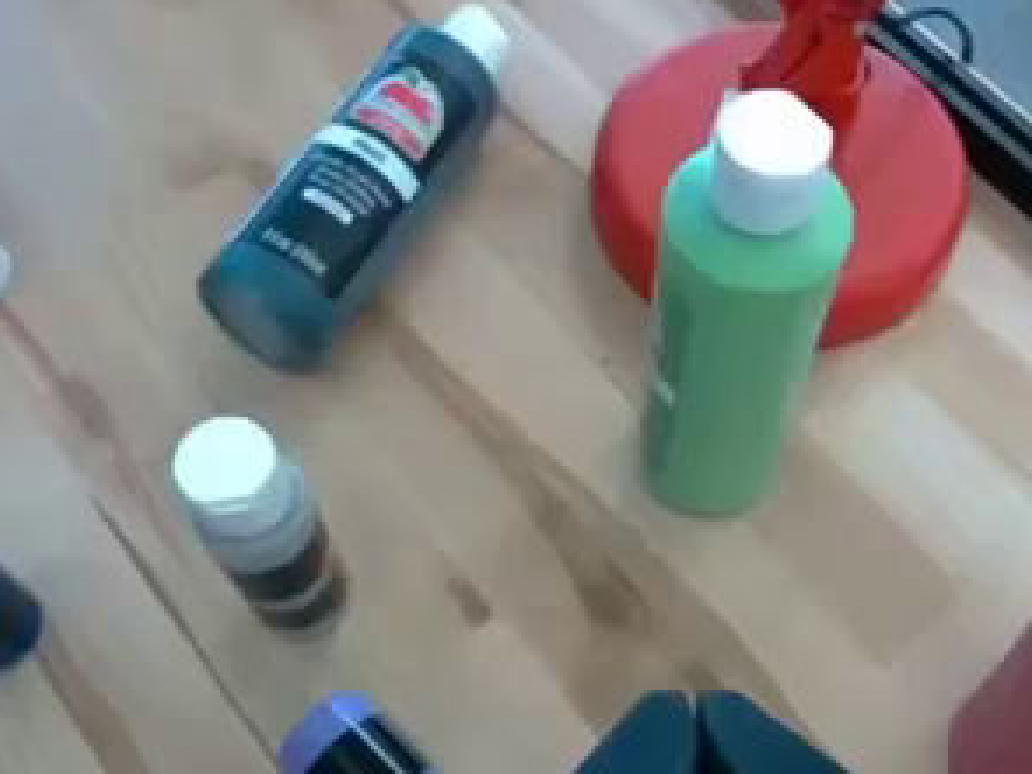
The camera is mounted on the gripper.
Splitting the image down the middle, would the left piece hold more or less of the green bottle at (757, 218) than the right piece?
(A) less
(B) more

(A)

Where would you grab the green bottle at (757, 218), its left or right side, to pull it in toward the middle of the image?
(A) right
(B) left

(B)

